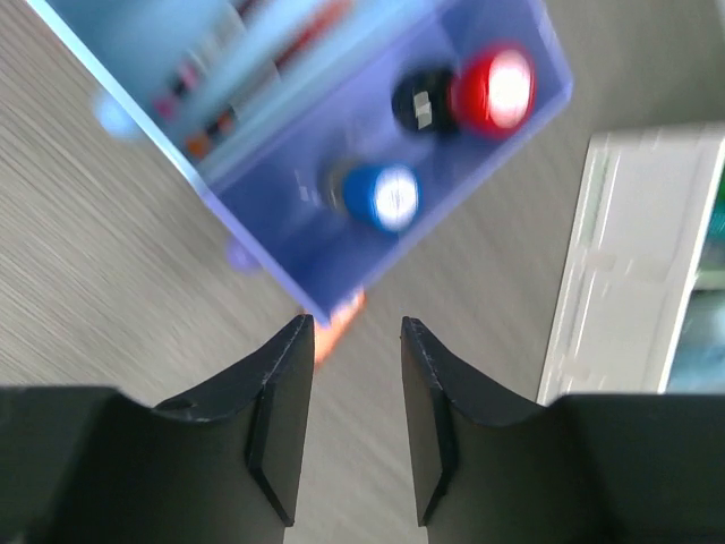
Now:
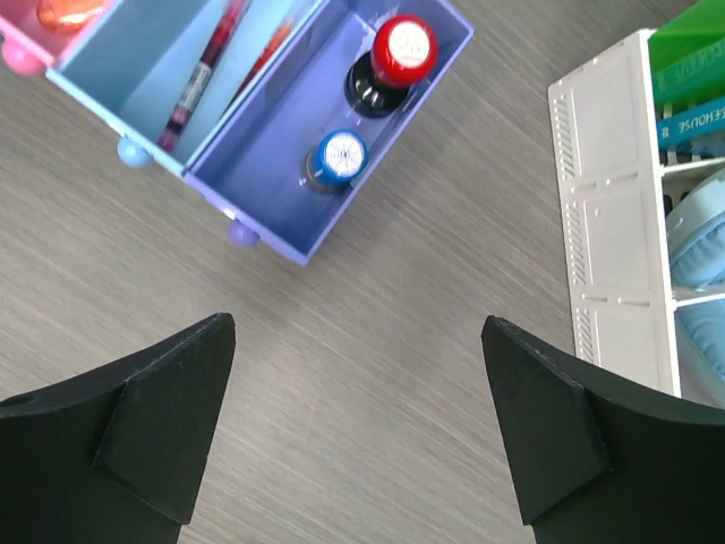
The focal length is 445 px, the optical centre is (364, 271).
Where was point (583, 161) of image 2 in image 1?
[607, 231]
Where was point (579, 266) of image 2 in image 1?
[566, 333]
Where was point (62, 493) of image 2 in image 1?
on the gripper
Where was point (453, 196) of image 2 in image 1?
[470, 235]
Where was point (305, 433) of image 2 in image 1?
hidden
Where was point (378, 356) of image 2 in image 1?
[352, 391]
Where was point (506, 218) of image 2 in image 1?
[513, 268]
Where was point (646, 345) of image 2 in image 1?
hidden
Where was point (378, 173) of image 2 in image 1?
hidden
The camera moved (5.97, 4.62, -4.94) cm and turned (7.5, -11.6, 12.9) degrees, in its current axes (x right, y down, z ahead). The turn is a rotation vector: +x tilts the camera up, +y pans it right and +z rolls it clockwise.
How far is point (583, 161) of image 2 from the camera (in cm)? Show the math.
Same point in image 1: (607, 231)
Lens distortion: small
Without the rotation = (607, 231) rotated by (-7.5, 11.6, -12.9) degrees = (724, 216)
Parallax in x = 724 - 583 = 141 px
Pixels from centre = 724 - 364 = 360 px
Depth = (focal length × move right - pixels from centre × move ahead) / parallax = (445 × 5.97 - 360 × (-4.94)) / 141 = (2656.65 - (-1778.4)) / 141 = 4435.05 / 141 = 31.5 cm
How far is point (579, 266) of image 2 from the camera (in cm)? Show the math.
Same point in image 1: (566, 333)
Lens distortion: small
Without the rotation = (566, 333) rotated by (-7.5, 11.6, -12.9) degrees = (711, 340)
Parallax in x = 711 - 579 = 132 px
Pixels from centre = 711 - 364 = 347 px
Depth = (focal length × move right - pixels from centre × move ahead) / parallax = (445 × 5.97 - 347 × (-4.94)) / 132 = (2656.65 - (-1714.18)) / 132 = 4370.83 / 132 = 33.1 cm
